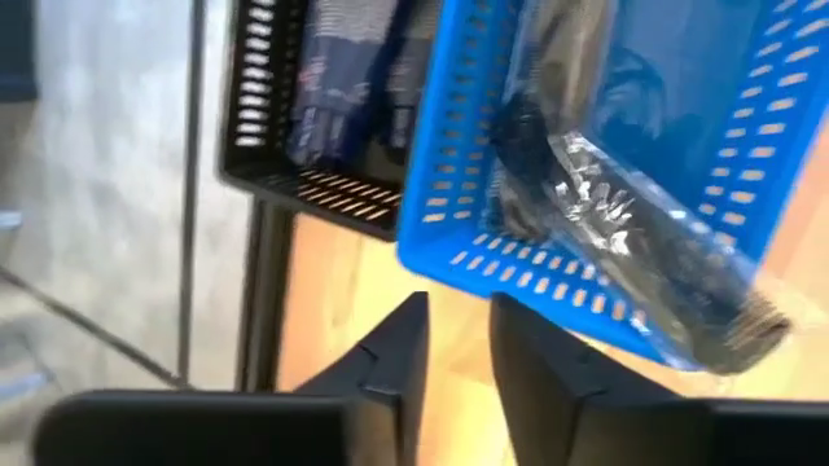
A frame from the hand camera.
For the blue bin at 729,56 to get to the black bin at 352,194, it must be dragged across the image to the left.
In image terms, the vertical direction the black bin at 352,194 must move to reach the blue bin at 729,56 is up.
